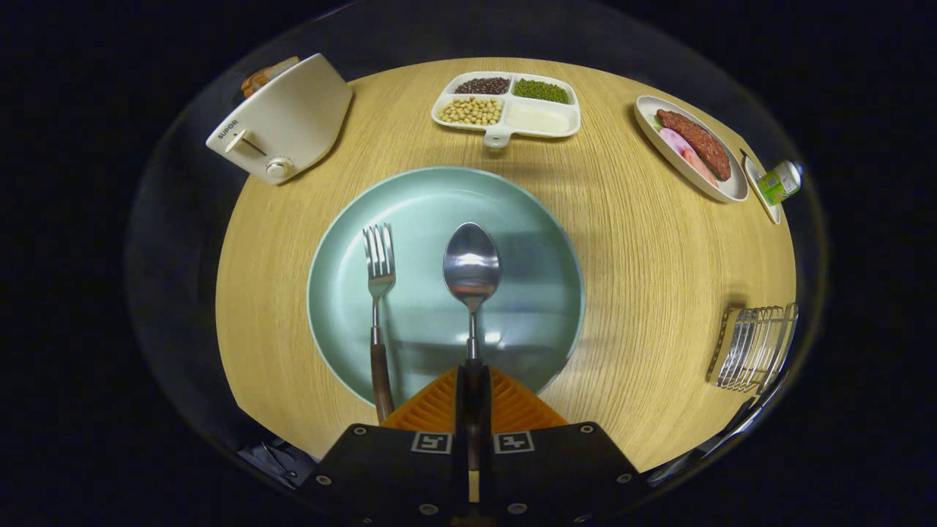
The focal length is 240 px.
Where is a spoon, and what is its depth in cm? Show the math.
Location: (470, 260)
Edge pixels: (452, 295), (496, 287)
Span in the image = sqrt((496 - 452)^2 + (295 - 287)^2) = 45 px
Actual span: about 3.1 cm
Distance = focal length * actual span / span in the image = 240 * 3.1 / 45 = 16.5 cm
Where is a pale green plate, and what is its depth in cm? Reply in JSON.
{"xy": [434, 198], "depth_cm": 19.0}
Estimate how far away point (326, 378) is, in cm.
18.0
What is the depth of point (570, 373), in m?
0.16
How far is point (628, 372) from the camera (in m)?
0.15
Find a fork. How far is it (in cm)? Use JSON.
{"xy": [378, 246], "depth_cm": 18.7}
